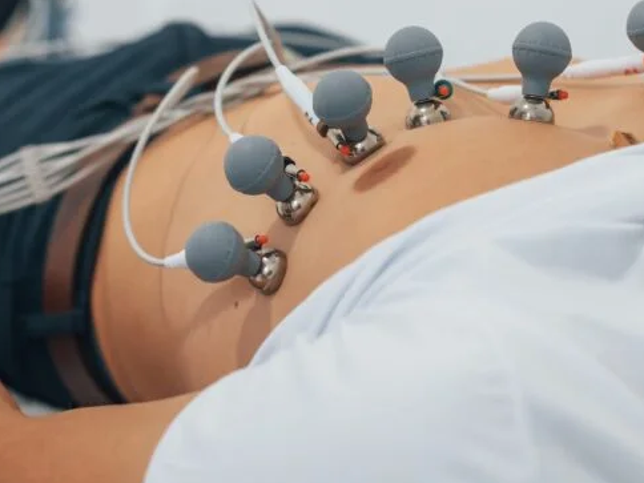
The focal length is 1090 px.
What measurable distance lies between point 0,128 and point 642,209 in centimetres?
57

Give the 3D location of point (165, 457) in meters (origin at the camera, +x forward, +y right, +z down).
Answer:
(0.53, -0.07, 0.10)

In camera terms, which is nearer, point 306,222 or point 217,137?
point 306,222

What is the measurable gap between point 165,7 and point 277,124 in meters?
1.09

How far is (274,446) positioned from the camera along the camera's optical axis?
19.8 inches

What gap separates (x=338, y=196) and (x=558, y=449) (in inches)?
8.4

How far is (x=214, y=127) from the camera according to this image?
807 millimetres

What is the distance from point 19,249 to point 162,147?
13 centimetres

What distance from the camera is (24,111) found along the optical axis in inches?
36.3

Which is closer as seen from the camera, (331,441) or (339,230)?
(331,441)

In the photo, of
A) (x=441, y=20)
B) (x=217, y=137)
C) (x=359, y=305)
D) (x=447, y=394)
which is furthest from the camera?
(x=441, y=20)

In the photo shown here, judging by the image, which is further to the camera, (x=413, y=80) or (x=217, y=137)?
(x=217, y=137)

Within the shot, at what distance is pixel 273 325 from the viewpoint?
636 millimetres

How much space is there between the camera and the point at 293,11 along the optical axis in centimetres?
138

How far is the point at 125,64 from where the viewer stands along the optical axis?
0.90 m

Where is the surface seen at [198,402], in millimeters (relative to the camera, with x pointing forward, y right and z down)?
(550, -61, 80)

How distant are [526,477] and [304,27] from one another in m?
0.58

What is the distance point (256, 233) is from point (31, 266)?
0.79 ft

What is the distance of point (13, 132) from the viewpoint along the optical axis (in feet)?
2.96

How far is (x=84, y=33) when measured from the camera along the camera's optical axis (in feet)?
5.92

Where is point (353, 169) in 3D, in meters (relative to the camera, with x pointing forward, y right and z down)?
(0.65, 0.02, -0.04)

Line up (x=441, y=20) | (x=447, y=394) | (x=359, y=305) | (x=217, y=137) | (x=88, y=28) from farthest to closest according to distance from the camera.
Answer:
(x=88, y=28) → (x=441, y=20) → (x=217, y=137) → (x=359, y=305) → (x=447, y=394)

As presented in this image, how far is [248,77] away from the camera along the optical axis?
843 millimetres
